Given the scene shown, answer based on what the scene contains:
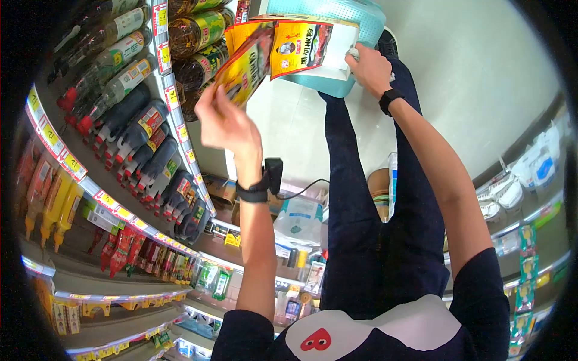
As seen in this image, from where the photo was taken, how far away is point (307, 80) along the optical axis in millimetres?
441

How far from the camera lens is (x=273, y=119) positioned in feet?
4.12

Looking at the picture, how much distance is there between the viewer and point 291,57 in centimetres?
29.9

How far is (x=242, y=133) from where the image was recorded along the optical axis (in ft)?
0.77

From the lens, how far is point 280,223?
1.40 meters

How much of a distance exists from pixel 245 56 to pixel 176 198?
0.77 m

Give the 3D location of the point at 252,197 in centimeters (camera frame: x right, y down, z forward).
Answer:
(-7.3, 1.5, 29.9)

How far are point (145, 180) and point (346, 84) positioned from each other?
0.72m

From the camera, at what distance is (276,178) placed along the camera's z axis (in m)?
0.35

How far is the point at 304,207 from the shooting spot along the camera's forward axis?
4.702ft

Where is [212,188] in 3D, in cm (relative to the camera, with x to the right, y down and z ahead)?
(-74.2, -0.1, 151.2)

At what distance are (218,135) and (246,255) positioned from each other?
0.768ft

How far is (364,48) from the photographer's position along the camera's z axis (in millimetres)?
284

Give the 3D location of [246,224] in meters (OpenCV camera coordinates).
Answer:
(-0.092, 0.065, 0.325)

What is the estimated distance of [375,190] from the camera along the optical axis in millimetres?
1273

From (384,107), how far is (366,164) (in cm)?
101.7
